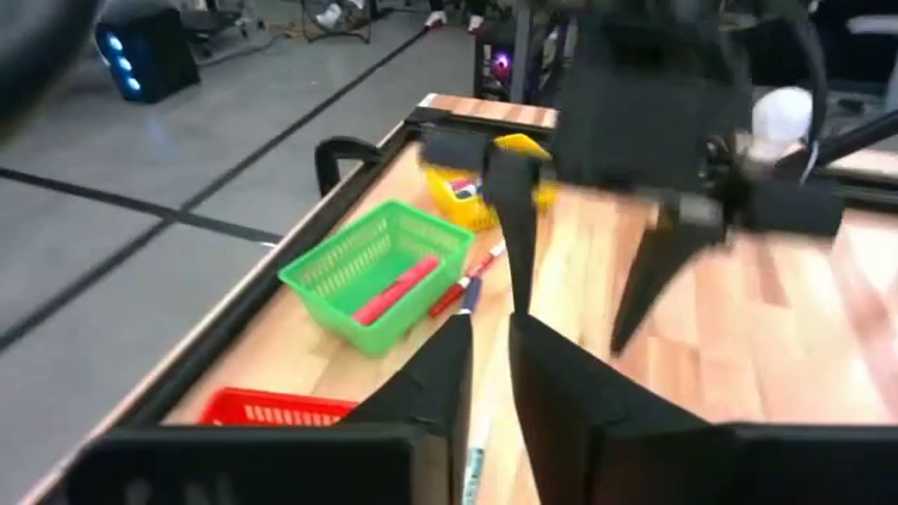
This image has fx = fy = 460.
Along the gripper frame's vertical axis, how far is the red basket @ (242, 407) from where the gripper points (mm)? Shift 148 mm down.
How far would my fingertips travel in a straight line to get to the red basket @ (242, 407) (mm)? Estimated at 268 mm.
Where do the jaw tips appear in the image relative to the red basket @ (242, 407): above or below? In the image, the jaw tips are above the red basket @ (242, 407).
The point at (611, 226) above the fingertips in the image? Yes.
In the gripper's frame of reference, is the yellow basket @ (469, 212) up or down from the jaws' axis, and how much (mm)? It's 72 mm down in the gripper's frame.
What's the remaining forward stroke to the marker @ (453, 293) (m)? 0.313 m.
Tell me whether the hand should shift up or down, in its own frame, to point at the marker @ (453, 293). Move down.
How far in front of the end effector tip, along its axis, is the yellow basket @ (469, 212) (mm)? Still 400 mm.
